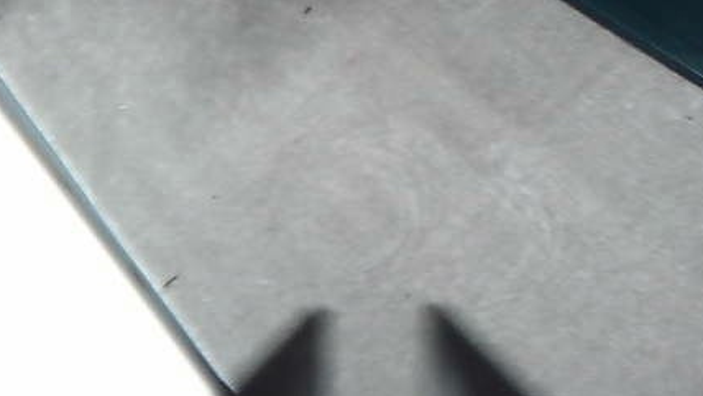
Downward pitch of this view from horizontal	63 deg
